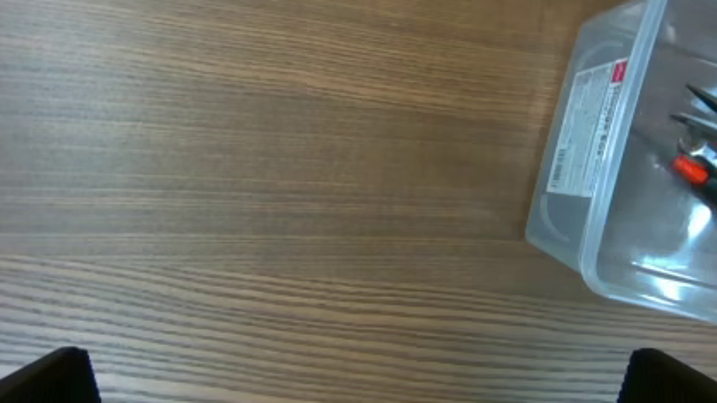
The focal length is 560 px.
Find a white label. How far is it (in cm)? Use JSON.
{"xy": [596, 84], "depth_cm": 33.0}
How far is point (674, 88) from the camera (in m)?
0.402
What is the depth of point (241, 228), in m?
0.361
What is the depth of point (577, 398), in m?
0.412
